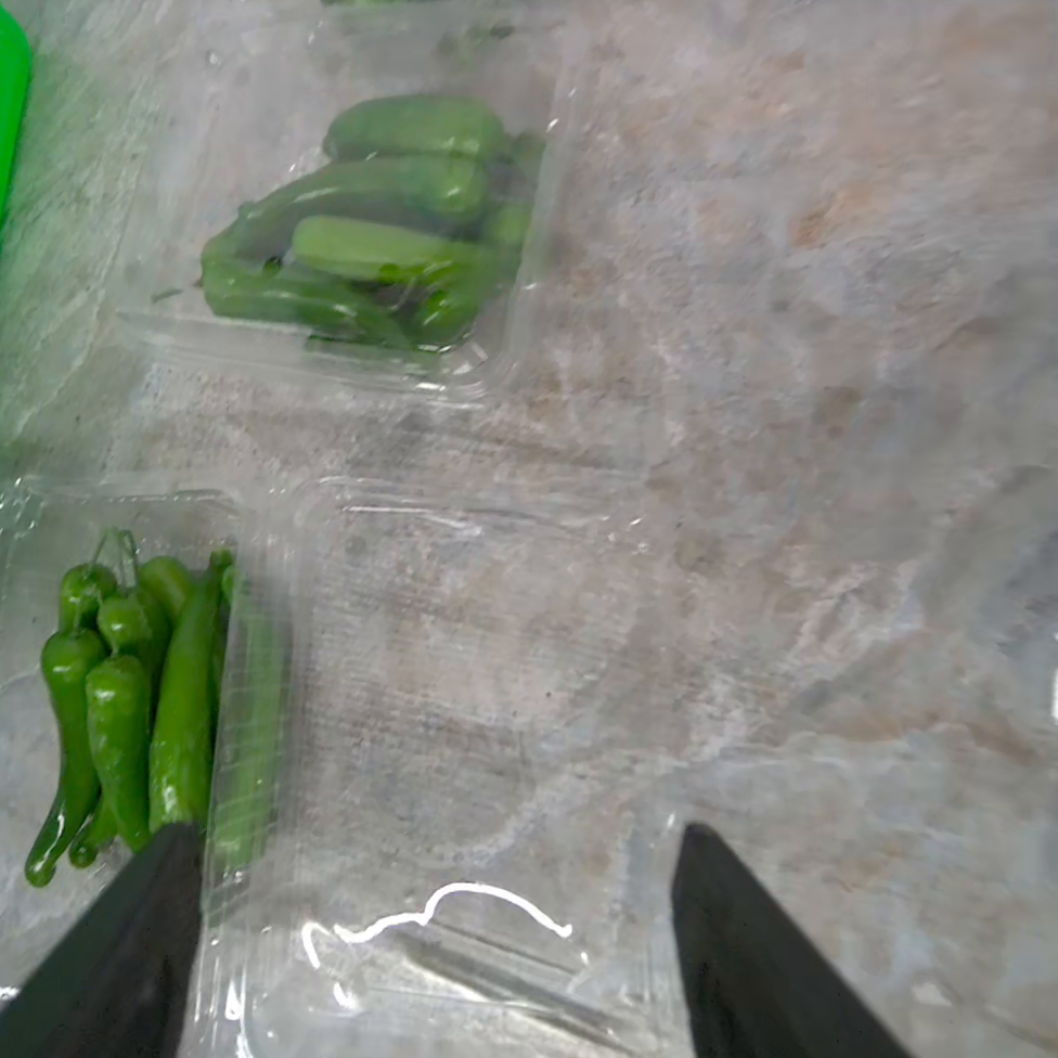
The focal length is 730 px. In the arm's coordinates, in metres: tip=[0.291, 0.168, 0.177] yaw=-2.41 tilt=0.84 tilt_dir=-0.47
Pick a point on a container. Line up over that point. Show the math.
Container: pixel (266, 91)
Going straight down, the gripper lands at: (638, 759)
Error right in the picture ≈ -0.164 m
Error up in the picture ≈ 0.295 m
Picture right, in the arm's axes = (cos(yaw), sin(yaw)) = (cos(-2.41), sin(-2.41)) = (-0.744, -0.668)
Picture up, in the arm's axes = (-sin(yaw), cos(yaw)) = (0.668, -0.744)
Move = error right · picture right + error up · picture up = -0.164 · (-0.744, -0.668) + 0.295 · (0.668, -0.744) = (0.319, -0.110) m
New position = tip + move = (0.291, 0.168) + (0.319, -0.110) = (0.610, 0.058) m
Distance to move = √(0.319² + (-0.110)²) = 0.337 m
Lined up before the move (within 0.02 m)? 0.337 ≥ 0.02, so no
